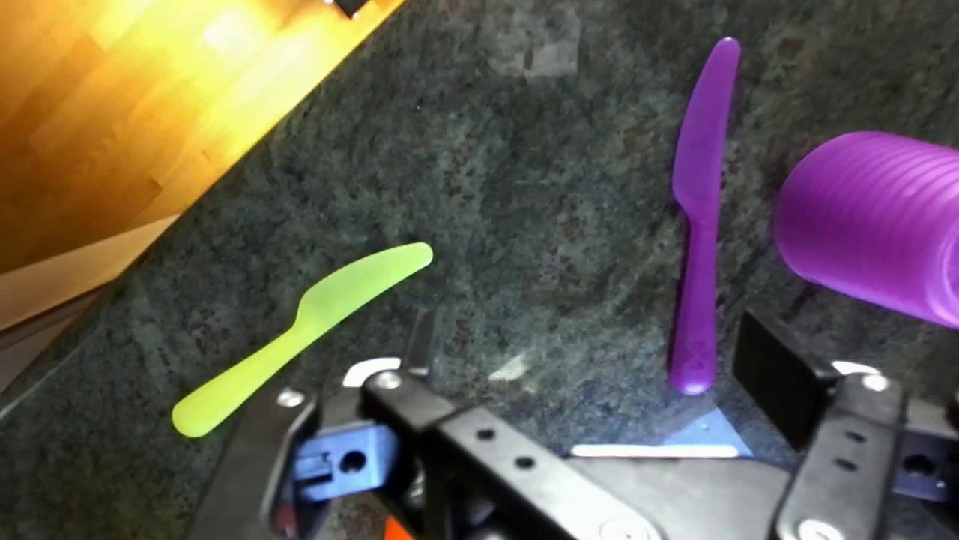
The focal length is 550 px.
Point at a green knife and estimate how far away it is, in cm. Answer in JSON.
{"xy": [371, 274], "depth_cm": 27.9}
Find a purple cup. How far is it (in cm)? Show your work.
Pixel: (867, 208)
Opposite edges: (860, 298), (899, 136)
Span in pixels = sqrt((899 - 860)^2 + (298 - 136)^2) = 167 px
Real span: about 7.0 cm
Depth = focal length * real span / span in pixels = 550 * 7.0 / 167 = 23.1 cm
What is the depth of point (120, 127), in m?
1.181
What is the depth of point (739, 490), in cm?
8.8
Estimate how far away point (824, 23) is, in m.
0.243
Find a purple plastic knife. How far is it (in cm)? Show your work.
Pixel: (697, 167)
Opposite edges: (685, 393), (711, 52)
Span in pixels = sqrt((711 - 685)^2 + (393 - 52)^2) = 342 px
Real span: about 16.7 cm
Depth = focal length * real span / span in pixels = 550 * 16.7 / 342 = 26.9 cm
